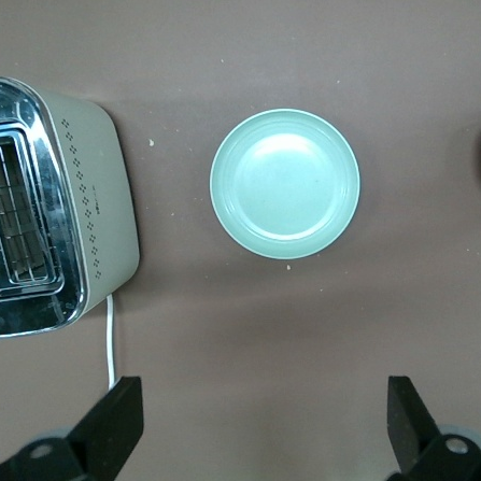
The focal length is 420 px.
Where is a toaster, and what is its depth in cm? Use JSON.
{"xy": [39, 153], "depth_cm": 38.4}
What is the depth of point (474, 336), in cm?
62.1
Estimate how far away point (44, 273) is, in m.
0.412
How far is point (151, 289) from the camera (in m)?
0.596
